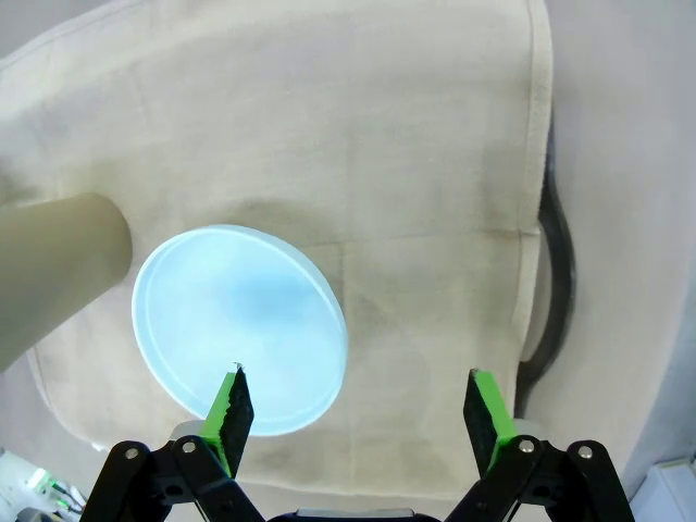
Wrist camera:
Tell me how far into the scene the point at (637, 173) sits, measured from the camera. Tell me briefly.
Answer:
In camera coordinates, the point at (637, 173) has a depth of 7.0 inches.
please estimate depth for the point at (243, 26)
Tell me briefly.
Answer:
Seen from the camera, the point at (243, 26) lies at a depth of 6.7 inches.
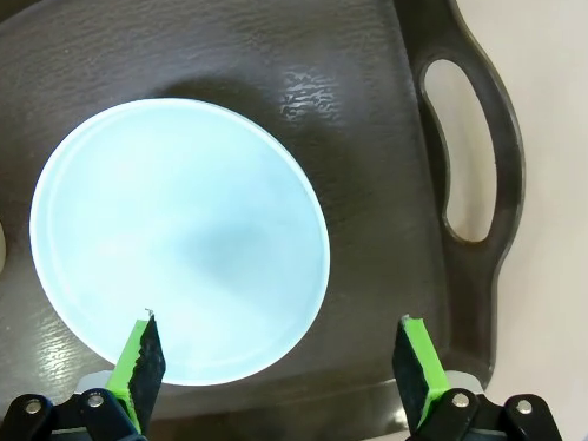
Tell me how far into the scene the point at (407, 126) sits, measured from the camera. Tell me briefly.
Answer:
In camera coordinates, the point at (407, 126) has a depth of 7.3 inches.
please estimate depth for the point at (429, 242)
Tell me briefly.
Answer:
Seen from the camera, the point at (429, 242) lies at a depth of 8.1 inches.
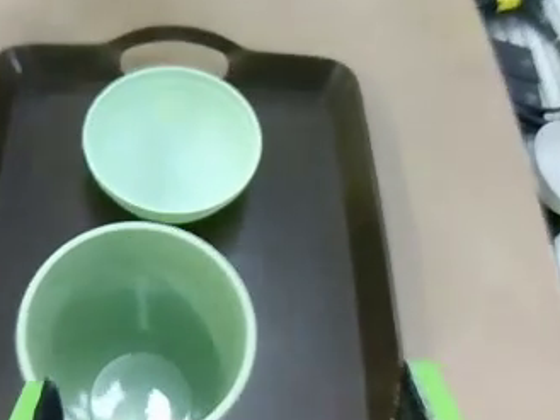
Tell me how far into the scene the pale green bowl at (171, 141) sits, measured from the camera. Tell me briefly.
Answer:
In camera coordinates, the pale green bowl at (171, 141) has a depth of 16.6 inches.
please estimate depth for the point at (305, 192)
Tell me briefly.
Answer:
Seen from the camera, the point at (305, 192) lies at a depth of 17.6 inches.
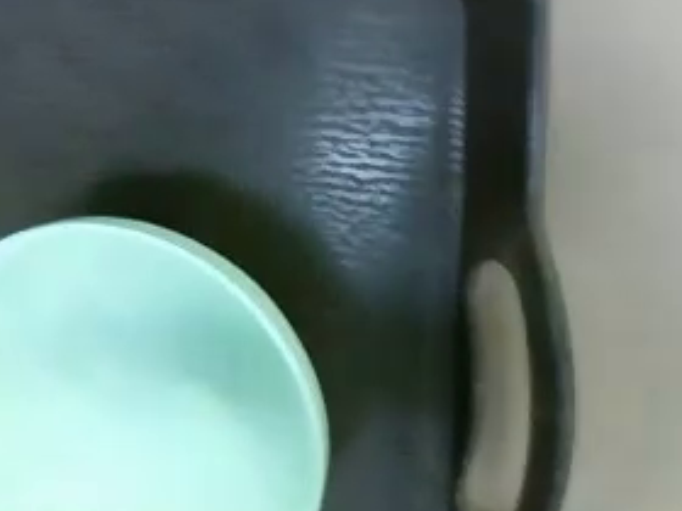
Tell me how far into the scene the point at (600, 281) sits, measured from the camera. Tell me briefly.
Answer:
In camera coordinates, the point at (600, 281) has a depth of 9.5 inches.
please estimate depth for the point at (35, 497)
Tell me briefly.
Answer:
Seen from the camera, the point at (35, 497) lies at a depth of 9.3 inches.
